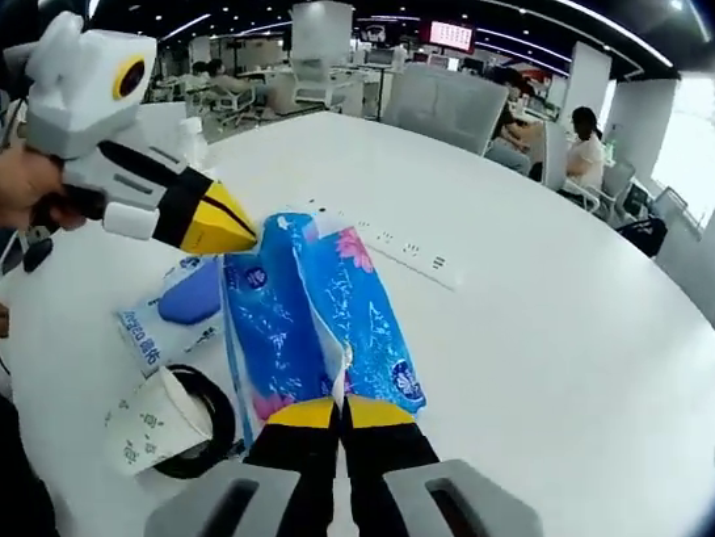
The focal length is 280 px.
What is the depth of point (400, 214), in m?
0.456
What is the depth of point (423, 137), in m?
0.809
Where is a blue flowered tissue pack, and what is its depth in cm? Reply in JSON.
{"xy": [310, 319], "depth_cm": 13.9}
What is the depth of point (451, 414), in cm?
22.6
